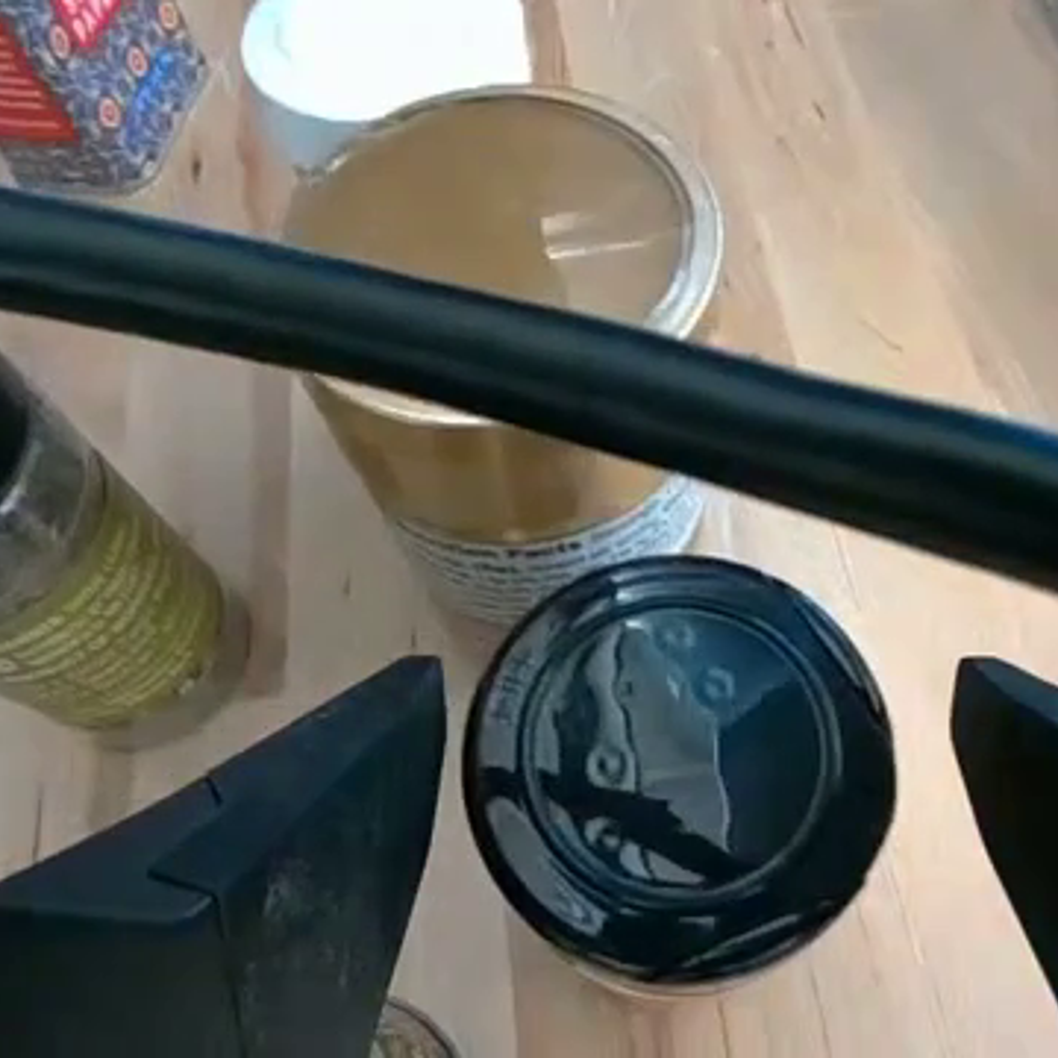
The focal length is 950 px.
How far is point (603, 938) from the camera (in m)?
0.087
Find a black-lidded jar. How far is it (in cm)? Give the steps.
Location: (680, 756)
Edge pixels: (486, 866), (870, 674)
Size in pixels = √((870 − 486)² + (866 − 674)²) = 429 px
Actual size ≈ 4.3 cm
Depth = focal length × actual size / size in pixels = 950 × 4.3 / 429 = 9.5 cm
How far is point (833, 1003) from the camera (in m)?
0.175
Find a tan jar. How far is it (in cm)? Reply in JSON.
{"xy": [451, 218], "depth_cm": 12.4}
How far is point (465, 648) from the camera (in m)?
0.210
